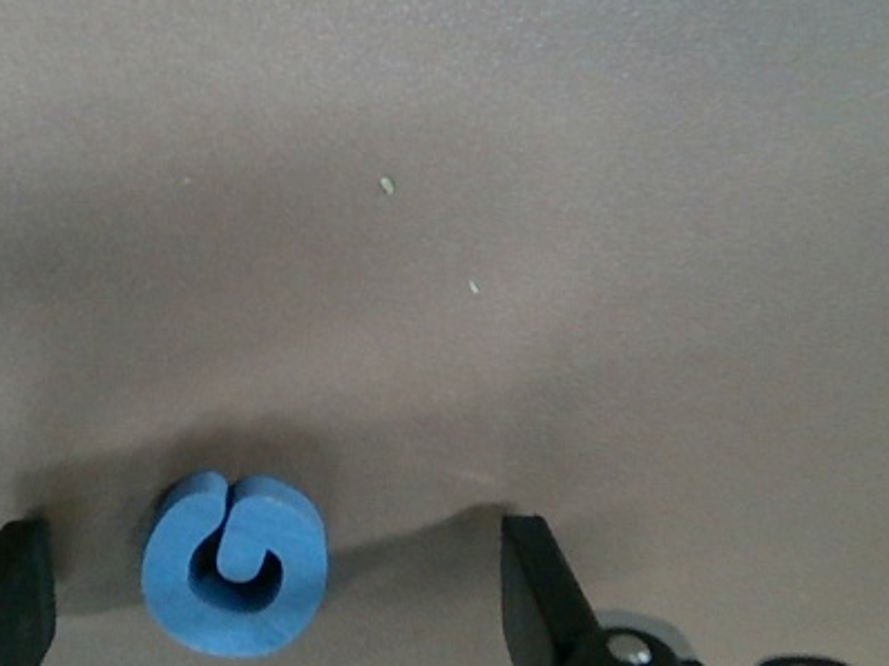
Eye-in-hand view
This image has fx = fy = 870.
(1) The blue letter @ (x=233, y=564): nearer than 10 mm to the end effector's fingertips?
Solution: no
